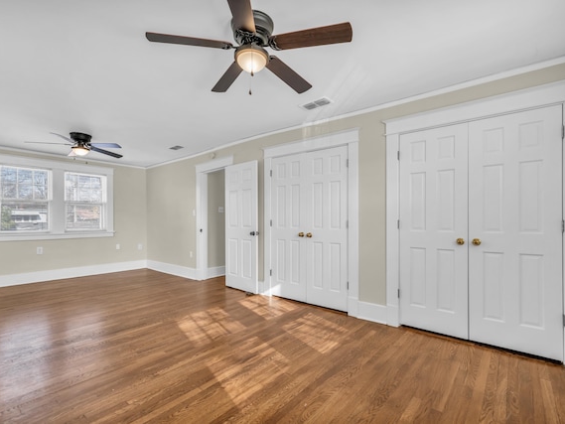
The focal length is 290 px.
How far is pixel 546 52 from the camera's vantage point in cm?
234

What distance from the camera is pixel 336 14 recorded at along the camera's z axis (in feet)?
6.11

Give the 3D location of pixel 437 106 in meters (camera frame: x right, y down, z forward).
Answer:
(1.57, -1.07, 2.97)

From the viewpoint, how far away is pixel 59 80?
2.62m

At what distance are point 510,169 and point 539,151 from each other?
23 centimetres

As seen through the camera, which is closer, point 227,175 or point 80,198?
point 227,175

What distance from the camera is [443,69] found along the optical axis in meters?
2.57

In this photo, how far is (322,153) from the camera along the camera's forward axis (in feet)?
12.6

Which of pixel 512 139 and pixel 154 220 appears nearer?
pixel 512 139

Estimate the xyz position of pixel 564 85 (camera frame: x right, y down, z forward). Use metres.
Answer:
(2.27, -1.01, 2.39)

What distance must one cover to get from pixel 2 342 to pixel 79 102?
2548 mm

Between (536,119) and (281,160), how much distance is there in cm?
278

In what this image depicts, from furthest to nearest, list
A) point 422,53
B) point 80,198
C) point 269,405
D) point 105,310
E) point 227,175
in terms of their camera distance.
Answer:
point 80,198
point 227,175
point 105,310
point 422,53
point 269,405

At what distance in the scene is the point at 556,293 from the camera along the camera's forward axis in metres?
2.44

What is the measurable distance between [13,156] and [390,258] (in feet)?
21.2

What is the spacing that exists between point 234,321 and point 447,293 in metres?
2.29

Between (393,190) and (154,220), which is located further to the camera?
(154,220)

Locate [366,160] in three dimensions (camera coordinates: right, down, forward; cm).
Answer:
(99, -61, 343)

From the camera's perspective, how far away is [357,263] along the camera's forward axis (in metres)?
3.49

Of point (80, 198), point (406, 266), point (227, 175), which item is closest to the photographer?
point (406, 266)

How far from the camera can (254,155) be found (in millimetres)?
4603

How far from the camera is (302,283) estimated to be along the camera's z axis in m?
4.03

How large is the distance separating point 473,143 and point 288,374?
265 centimetres
